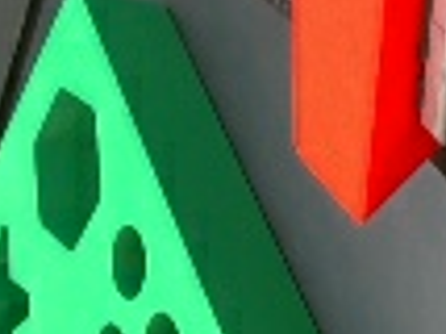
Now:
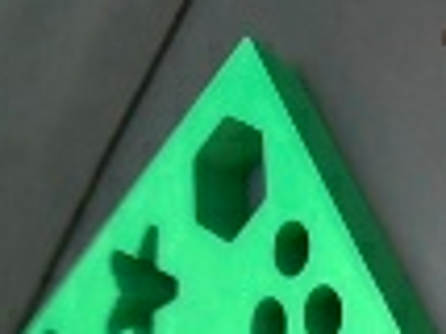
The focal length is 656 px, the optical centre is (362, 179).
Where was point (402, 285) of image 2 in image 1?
[278, 292]
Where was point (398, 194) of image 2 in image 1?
[281, 163]
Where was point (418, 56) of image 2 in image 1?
out of view
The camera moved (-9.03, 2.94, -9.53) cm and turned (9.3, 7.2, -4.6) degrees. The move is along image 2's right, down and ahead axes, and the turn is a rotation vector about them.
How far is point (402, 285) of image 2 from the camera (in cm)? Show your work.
Match in image 1: (278, 292)
Lens distortion: small, but non-square pixels can throw off triangulation
Depth ≈ 34.0 cm
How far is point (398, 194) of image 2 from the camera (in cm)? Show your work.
Match in image 1: (281, 163)
Lens distortion: small
With the camera's turn undone = (281, 163) rotated by (-9.3, -7.2, 4.6) degrees = (192, 261)
Disparity in x = 192 − 398 = -206 px
Pixels from centre = 192 − 362 = -170 px
Depth = (focal length × move right − pixels from centre × move ahead) / disparity = (656 × (-9.03) − (-170) × (-9.53)) / (-206) = (-5923.68 − 1620.1) / (-206) = -7543.78 / (-206) = 36.6 cm
